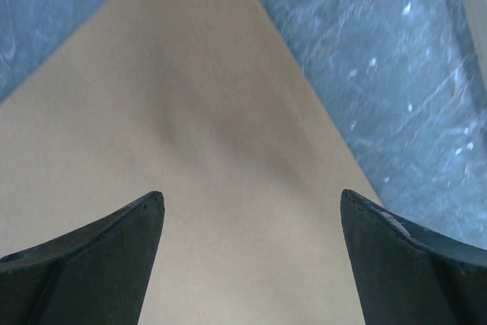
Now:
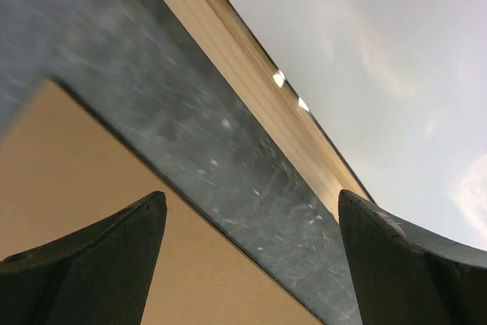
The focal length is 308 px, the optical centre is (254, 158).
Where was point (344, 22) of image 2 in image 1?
out of view
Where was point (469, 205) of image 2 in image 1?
out of view
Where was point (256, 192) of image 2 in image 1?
[410, 106]
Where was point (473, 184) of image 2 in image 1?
out of view
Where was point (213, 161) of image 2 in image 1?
[373, 59]
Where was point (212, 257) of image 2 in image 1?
[327, 186]
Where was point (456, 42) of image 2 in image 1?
out of view
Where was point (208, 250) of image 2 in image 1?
[325, 176]
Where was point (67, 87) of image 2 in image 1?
out of view
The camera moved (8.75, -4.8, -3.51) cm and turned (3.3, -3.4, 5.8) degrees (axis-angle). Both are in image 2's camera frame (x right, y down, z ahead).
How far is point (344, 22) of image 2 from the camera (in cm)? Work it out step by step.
Same point in image 1: out of view, so can't triangulate
Depth: about 14.6 cm
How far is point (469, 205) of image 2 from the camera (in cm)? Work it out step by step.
Same point in image 1: out of view, so can't triangulate
Depth: about 18.4 cm
